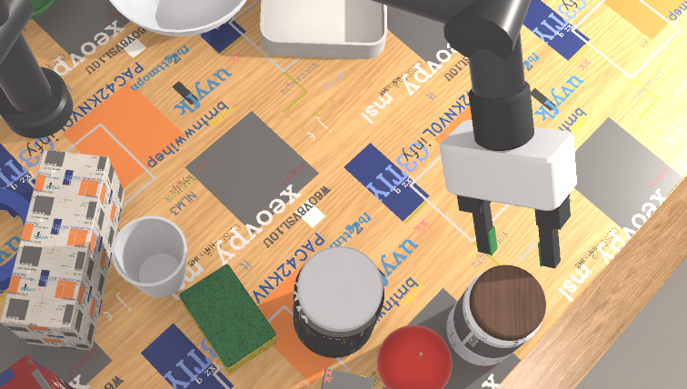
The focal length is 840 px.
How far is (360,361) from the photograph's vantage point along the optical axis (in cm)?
86.8

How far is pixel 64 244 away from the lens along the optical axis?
2.619 feet

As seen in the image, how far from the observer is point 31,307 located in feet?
2.538

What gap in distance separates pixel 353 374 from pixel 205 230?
0.299 metres

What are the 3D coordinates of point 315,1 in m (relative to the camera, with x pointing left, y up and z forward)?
(0.034, 0.236, 1.029)

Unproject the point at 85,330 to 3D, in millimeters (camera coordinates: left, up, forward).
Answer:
(252, -133, 823)

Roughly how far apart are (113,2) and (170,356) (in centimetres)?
40.1

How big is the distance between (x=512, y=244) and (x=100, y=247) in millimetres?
438

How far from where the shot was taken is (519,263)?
92.0 centimetres

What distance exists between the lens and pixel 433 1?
2.143 feet

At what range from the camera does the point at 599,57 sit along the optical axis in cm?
102.7

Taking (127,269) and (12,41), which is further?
(127,269)

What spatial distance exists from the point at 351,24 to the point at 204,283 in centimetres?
37.2

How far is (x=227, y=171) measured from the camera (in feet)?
3.082

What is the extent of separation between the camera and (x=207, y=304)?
2.758 ft

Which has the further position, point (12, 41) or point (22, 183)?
point (22, 183)
